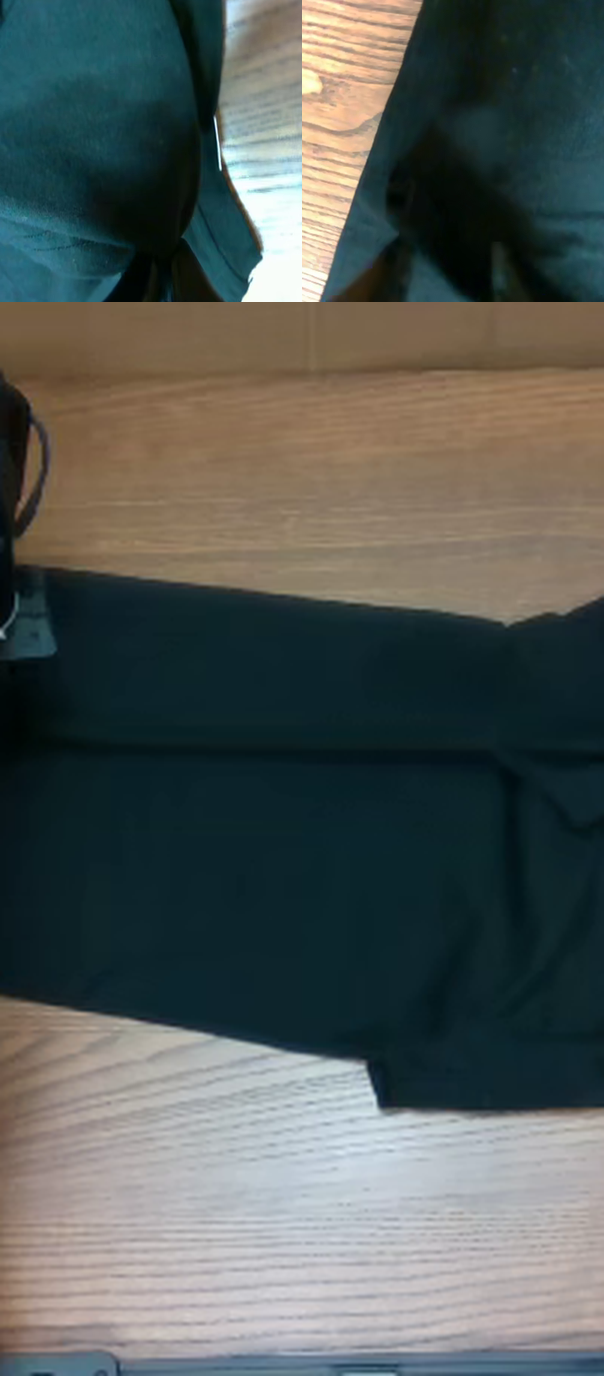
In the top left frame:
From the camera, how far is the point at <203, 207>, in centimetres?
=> 15.5
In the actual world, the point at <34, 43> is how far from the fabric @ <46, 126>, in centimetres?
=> 4.3
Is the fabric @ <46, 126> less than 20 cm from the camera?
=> Yes
